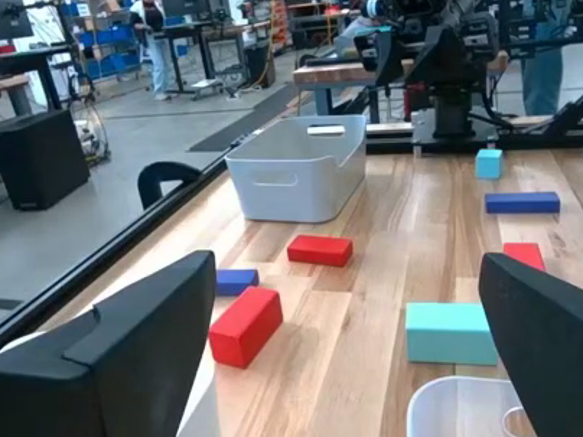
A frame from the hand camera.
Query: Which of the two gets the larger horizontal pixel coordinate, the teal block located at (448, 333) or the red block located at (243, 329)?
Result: the teal block
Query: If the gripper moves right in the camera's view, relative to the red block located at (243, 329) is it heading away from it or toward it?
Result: away from it
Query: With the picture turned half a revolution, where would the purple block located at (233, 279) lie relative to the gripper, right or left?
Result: right
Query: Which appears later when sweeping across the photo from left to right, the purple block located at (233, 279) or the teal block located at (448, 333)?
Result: the teal block
